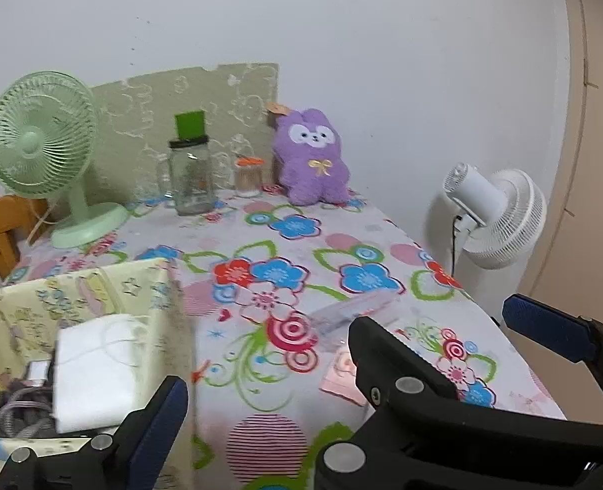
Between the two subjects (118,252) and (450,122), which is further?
(450,122)

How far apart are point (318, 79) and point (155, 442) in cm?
70.2

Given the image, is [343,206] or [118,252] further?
[343,206]

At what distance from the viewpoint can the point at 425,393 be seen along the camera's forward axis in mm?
60

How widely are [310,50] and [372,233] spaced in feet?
1.420

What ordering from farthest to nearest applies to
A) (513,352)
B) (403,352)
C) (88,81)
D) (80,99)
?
(88,81) → (80,99) → (513,352) → (403,352)

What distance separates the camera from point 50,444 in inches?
3.04

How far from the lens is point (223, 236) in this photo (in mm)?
463

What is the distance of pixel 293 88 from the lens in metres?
0.613

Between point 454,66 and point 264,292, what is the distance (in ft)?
2.601

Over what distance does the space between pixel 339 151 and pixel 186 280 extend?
0.406 meters

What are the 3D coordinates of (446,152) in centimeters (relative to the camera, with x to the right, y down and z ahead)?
(40.7, -27.7, 77.9)

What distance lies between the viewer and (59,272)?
1.223 feet

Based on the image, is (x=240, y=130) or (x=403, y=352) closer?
(x=403, y=352)

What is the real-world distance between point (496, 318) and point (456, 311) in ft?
4.016

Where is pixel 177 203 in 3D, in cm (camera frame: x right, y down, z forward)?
(-22.3, -8.1, 52.4)

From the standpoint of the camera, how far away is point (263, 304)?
32.0 cm

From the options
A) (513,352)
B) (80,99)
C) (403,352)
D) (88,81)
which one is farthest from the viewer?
(88,81)

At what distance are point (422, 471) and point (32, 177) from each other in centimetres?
55.2

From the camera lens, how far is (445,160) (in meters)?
0.792

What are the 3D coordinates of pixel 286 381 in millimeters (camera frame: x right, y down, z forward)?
(-12, 111, 234)

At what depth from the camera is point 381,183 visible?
2.547 ft

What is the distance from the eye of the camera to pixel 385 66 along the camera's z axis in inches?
24.90
